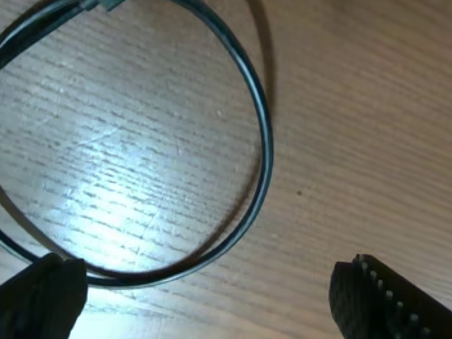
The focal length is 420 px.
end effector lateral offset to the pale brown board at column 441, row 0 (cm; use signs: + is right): 9
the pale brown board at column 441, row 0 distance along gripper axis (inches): 4
